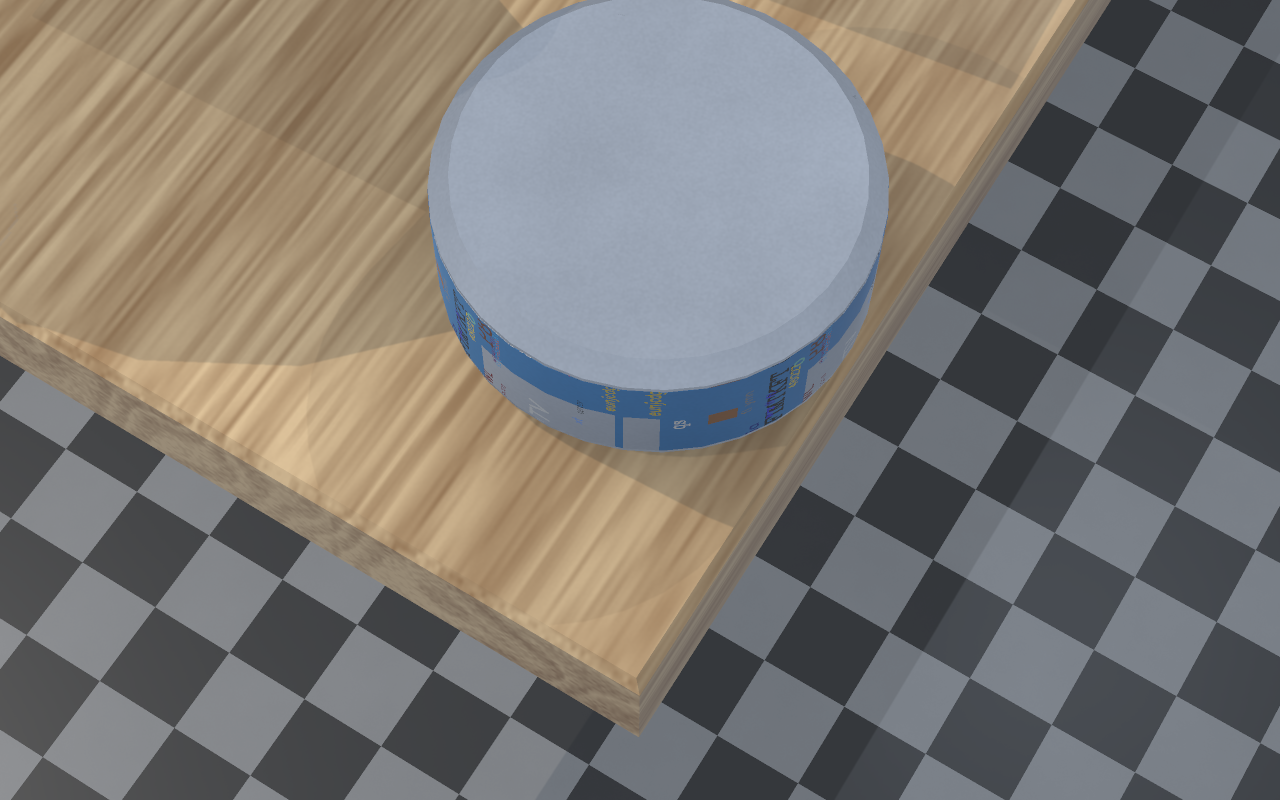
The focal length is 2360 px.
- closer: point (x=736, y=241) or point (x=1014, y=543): Point (x=736, y=241)
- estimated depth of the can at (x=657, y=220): 42.7 cm
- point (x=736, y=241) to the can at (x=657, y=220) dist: 1.5 cm
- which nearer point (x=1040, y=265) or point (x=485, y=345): Point (x=485, y=345)
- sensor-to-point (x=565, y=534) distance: 43.9 cm
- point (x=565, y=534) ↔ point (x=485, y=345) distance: 3.8 cm
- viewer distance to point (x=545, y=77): 44.0 cm
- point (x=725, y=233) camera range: 42.6 cm
